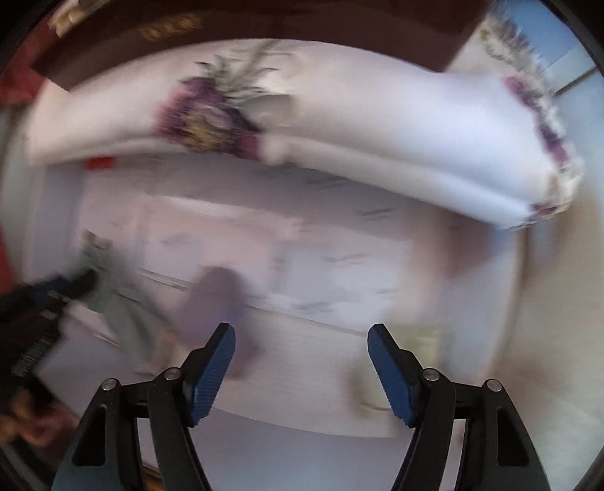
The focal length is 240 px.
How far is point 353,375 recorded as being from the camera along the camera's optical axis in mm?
229

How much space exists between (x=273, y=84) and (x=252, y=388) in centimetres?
27.9

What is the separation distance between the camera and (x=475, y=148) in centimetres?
12.6

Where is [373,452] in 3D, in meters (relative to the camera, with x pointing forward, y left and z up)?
(0.217, -0.097, -0.272)

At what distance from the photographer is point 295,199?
23.4 centimetres

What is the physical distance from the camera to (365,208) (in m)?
0.236

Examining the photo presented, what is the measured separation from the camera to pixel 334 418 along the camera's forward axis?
225 millimetres

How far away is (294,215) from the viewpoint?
0.765 feet

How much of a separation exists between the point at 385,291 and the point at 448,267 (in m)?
0.088

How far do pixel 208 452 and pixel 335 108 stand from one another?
37.9cm

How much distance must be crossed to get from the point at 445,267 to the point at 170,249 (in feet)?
1.014

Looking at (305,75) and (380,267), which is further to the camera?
(380,267)

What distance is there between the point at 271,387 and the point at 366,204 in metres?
0.219

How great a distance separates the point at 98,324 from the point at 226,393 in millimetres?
198

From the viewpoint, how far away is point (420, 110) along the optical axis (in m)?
0.124

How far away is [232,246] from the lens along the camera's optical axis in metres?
0.230

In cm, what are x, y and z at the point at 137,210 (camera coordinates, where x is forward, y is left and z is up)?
(23.0, 19.1, 4.4)

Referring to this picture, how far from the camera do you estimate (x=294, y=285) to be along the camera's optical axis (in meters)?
0.231

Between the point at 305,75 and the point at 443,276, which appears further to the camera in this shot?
the point at 443,276

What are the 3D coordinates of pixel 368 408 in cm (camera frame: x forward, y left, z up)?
(22.7, -8.0, -19.1)

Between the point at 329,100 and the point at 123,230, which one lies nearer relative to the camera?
the point at 329,100
